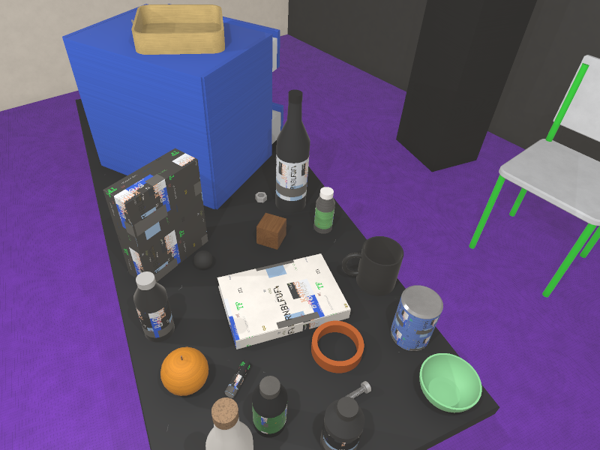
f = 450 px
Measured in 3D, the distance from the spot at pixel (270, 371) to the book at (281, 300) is 14.0 centimeters.
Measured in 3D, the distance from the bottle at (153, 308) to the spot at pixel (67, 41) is 64.3 centimeters.
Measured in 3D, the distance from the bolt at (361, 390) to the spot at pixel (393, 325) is 14.2 centimeters.
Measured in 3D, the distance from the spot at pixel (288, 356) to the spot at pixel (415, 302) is 25.0 centimeters.
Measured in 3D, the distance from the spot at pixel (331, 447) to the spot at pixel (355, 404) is 8.9 centimeters.
